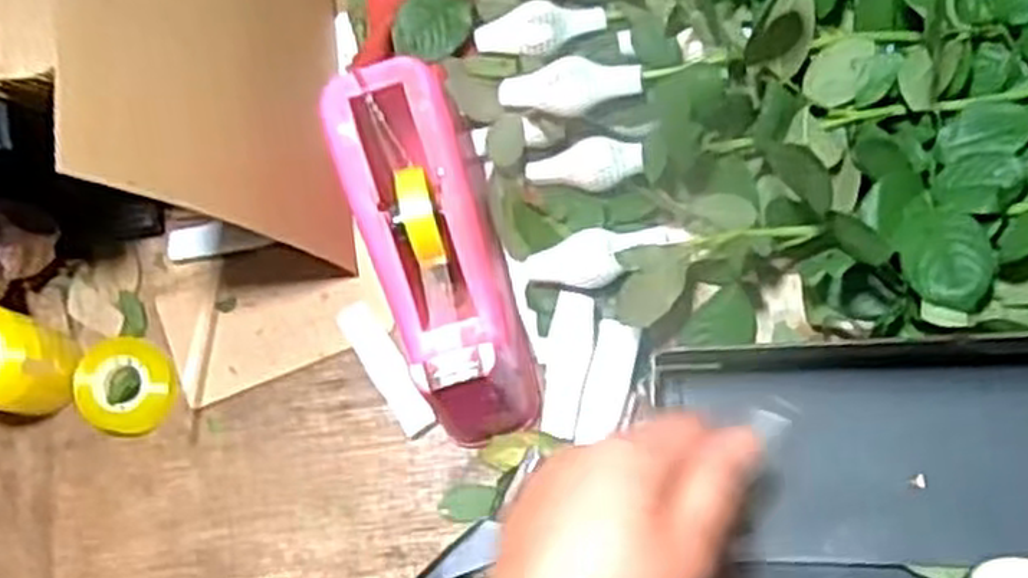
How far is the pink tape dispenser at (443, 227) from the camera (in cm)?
56.5
